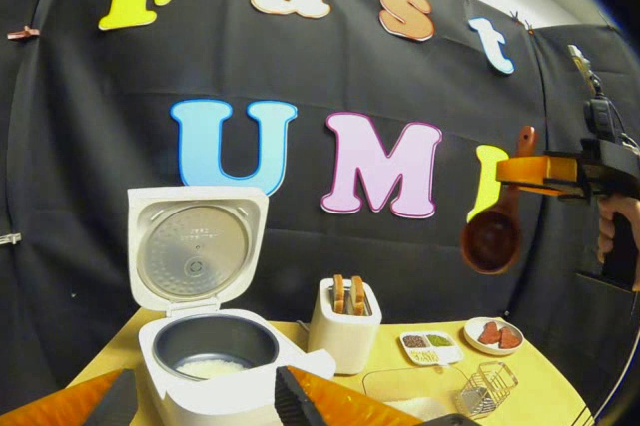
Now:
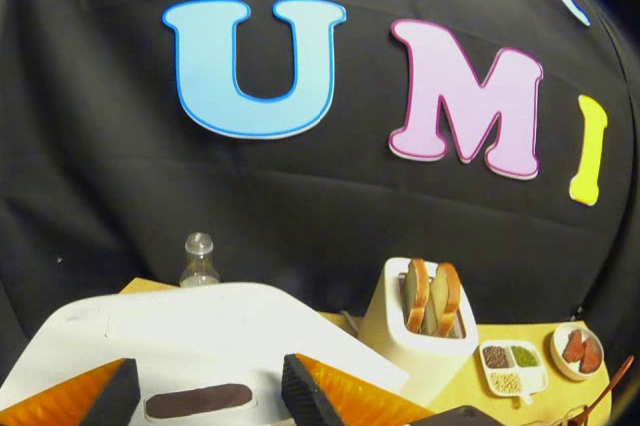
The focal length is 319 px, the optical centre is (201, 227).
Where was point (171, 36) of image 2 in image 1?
[176, 127]
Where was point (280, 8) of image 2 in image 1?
[252, 109]
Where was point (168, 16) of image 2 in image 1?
[174, 111]
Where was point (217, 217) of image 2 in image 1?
hidden
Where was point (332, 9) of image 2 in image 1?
[288, 109]
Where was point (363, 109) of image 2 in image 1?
[304, 181]
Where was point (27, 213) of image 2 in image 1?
[49, 256]
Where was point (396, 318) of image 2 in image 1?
[327, 310]
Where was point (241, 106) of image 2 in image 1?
[223, 182]
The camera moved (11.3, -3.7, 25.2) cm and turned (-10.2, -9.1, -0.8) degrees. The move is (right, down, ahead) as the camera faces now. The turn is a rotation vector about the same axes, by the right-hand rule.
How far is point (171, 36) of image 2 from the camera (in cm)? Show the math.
Same point in image 1: (176, 127)
Lens distortion: too large to triangulate
Estimated depth ≈ 48.3 cm
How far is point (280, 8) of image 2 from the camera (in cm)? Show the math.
Same point in image 1: (252, 109)
Lens distortion: too large to triangulate
Estimated depth ≈ 41.2 cm
